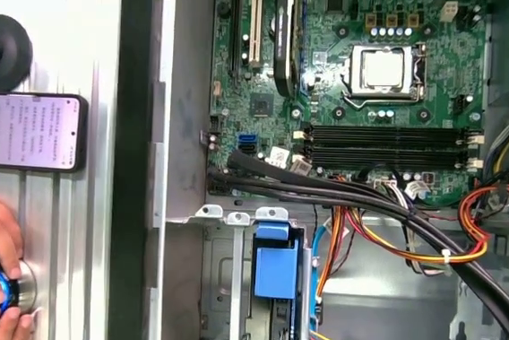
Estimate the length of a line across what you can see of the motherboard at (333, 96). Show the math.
Physical size ≈ 24.7 cm
Opposite edges: (210, 92), (483, 101)
Size in the image = √((483 − 210)² + (101 − 92)²) = 273 px
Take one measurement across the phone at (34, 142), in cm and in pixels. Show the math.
Physical size ≈ 7.9 cm
Opposite edges: (34, 93), (34, 170)
Size in the image = 170 − 93 = 77 px
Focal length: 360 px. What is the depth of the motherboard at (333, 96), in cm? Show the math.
Depth = focal length × physical size / size in the image = 360 × 24.7 / 273 = 32.6 cm
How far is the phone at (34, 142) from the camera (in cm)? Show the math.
Depth = focal length × physical size / size in the image = 360 × 7.9 / 77 = 36.9 cm
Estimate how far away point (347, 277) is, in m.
0.340
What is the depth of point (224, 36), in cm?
33.6
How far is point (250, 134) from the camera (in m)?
0.326
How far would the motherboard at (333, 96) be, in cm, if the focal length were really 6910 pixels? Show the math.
Depth = focal length × physical size / size in the image = 6910 × 24.7 / 273 = 625.2 cm
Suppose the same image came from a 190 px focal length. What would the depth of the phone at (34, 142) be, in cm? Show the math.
Depth = focal length × physical size / size in the image = 190 × 7.9 / 77 = 19.5 cm
